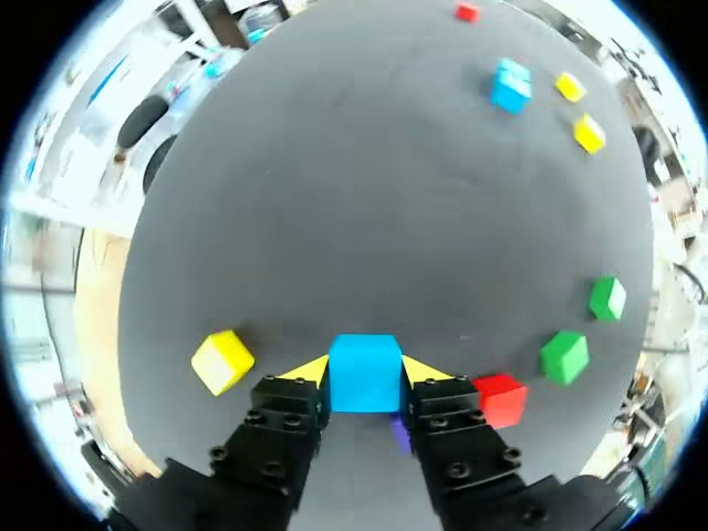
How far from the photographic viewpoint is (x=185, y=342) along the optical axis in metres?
0.150

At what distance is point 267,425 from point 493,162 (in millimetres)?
214

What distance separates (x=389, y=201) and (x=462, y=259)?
63mm

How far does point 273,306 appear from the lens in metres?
0.150

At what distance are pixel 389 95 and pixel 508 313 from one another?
0.660ft

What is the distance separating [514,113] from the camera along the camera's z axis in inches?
6.13

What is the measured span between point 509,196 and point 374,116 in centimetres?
12.4

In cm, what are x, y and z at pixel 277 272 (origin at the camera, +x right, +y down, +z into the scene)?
(-6.0, 0.1, 15.2)

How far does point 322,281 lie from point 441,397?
0.348ft

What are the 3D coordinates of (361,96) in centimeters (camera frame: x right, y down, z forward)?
(-0.3, -15.0, 16.1)

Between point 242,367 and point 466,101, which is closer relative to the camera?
point 242,367

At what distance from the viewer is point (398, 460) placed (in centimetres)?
13.7

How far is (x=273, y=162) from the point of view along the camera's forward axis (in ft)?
0.520

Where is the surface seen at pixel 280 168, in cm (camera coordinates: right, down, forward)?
(-6.4, -7.8, 15.8)

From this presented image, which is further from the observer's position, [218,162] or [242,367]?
[218,162]

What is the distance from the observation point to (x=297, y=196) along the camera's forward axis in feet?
0.509

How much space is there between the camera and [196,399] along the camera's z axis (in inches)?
5.76

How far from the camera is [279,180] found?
0.157 metres

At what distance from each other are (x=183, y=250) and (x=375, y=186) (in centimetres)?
17.0

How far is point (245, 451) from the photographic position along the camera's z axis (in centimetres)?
4.5
